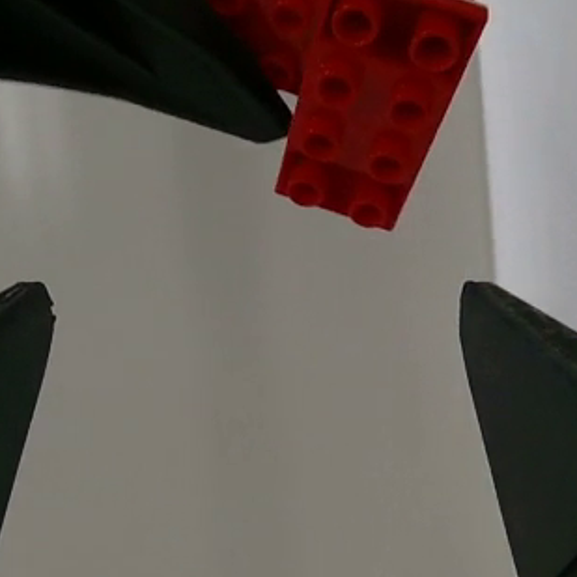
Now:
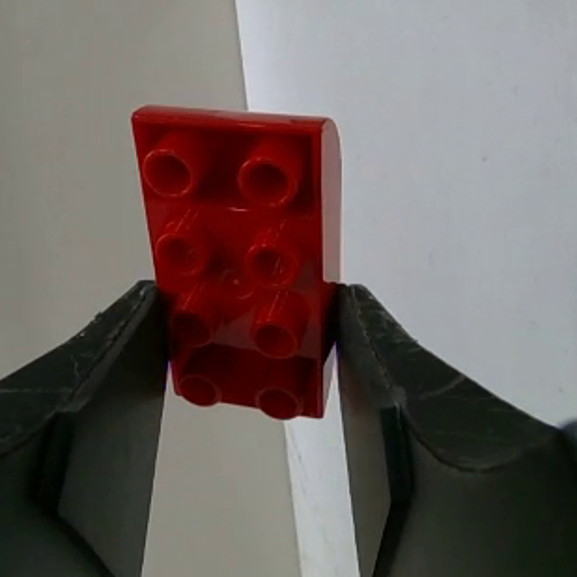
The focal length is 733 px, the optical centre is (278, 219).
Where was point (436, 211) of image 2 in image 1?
out of view
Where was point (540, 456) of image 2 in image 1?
on the gripper
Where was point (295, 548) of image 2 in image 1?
hidden
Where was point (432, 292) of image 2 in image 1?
out of view
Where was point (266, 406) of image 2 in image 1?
moved
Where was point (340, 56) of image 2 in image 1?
out of view
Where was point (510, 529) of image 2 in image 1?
on the gripper
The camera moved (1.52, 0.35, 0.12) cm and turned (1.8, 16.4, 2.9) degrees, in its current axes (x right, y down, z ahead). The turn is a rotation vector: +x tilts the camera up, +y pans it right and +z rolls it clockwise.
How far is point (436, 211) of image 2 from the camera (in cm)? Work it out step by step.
In image 1: out of view, so can't triangulate
Estimated depth ≈ 42.9 cm
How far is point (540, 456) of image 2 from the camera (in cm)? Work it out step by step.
In image 1: it moves with the camera, so can't triangulate
Estimated depth ≈ 3.9 cm
